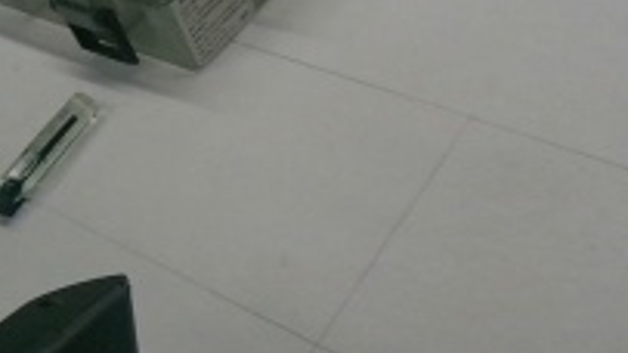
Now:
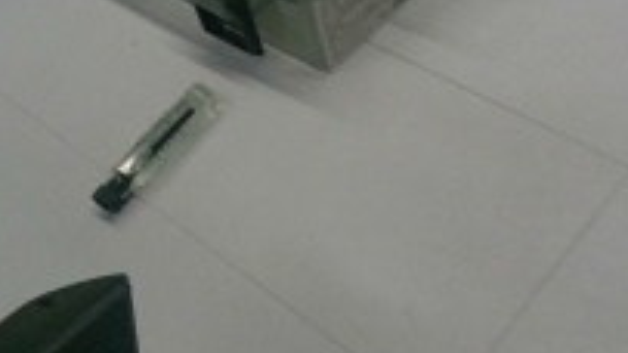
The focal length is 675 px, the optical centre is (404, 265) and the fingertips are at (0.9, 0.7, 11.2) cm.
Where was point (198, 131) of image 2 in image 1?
[83, 136]
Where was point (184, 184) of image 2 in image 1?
[72, 183]
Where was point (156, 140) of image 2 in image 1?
[42, 147]
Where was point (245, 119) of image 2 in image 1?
[126, 121]
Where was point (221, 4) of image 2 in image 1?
[90, 19]
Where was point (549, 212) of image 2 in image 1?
[402, 162]
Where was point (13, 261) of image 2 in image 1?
out of view
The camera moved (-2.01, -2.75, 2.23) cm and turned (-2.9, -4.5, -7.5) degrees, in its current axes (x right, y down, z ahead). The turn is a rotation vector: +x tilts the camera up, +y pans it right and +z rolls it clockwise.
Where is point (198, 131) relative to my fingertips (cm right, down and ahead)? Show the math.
In image 1: (83, 136)
Lens distortion: small
With the camera's turn undone = (83, 136) rotated by (2.9, 4.5, 7.5) degrees = (163, 68)
Parallax in y = 68 - 131 = -63 px
Pixels from centre = 68 - 265 = -197 px
Depth = (focal length × move down - pixels from centre × move ahead) / parallax = (675 × (-2.75) - (-197) × 2.23) / (-63) = (-1856.25 - (-439.31)) / (-63) = -1416.94 / (-63) = 22.5 cm
Right of the camera = (x - centre x) × depth / focal length = (198 - 404) × 22.5 / 675 = -6.9 cm
Down from the camera = (y - centre y) × depth / focal length = (131 - 265) × 22.5 / 675 = -4.5 cm
Offset = (right, down, depth) - fingertips = (-6.9, -4.5, 22.5) - (0.9, 0.7, 11.2) = (-7.8, -5.2, 11.3) cm
Is that point where the fingertips would close? no
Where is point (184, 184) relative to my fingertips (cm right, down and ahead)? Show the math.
In image 1: (72, 183)
Lens distortion: small
With the camera's turn undone = (72, 183) rotated by (2.9, 4.5, 7.5) degrees = (148, 113)
Parallax in y = 113 - 184 = -71 px
Pixels from centre = 113 - 265 = -152 px
Depth = (focal length × move down - pixels from centre × move ahead) / parallax = (675 × (-2.75) - (-152) × 2.23) / (-71) = (-1856.25 - (-338.96)) / (-71) = -1517.29 / (-71) = 21.4 cm
Right of the camera = (x - centre x) × depth / focal length = (184 - 404) × 21.4 / 675 = -7.0 cm
Down from the camera = (y - centre y) × depth / focal length = (184 - 265) × 21.4 / 675 = -2.6 cm
Offset = (right, down, depth) - fingertips = (-7.0, -2.6, 21.4) - (0.9, 0.7, 11.2) = (-7.9, -3.3, 10.2) cm
Is that point where the fingertips would close? no
